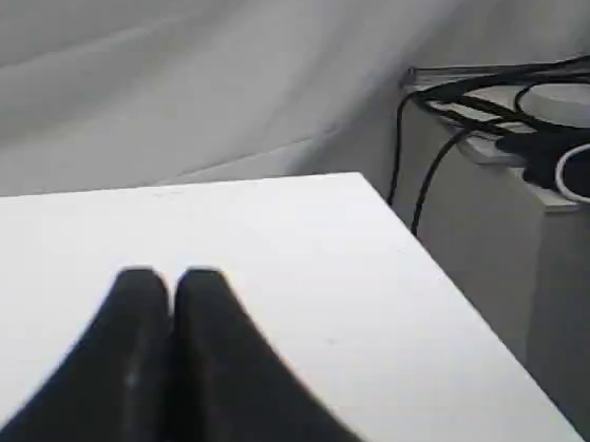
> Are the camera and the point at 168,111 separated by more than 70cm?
Yes.
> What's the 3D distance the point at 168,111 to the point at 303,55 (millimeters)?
Around 180mm, point to point.
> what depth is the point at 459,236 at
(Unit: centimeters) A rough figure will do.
Approximately 114cm.
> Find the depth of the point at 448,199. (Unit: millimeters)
I'd say 1158mm.
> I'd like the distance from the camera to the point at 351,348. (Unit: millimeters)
Close to 527mm.
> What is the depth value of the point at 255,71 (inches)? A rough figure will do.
That's 46in.
